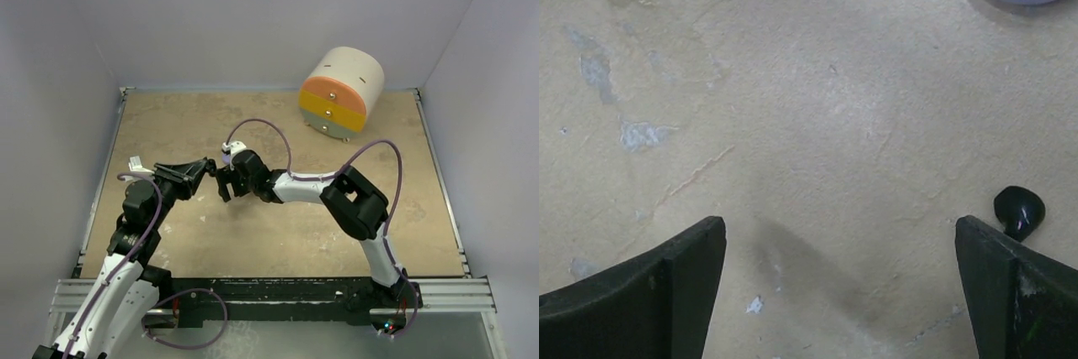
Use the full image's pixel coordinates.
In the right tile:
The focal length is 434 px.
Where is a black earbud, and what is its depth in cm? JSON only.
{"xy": [1019, 210], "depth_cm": 14.0}
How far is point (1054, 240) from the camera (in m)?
0.146
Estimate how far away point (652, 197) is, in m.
0.184
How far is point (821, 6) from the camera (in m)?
0.163
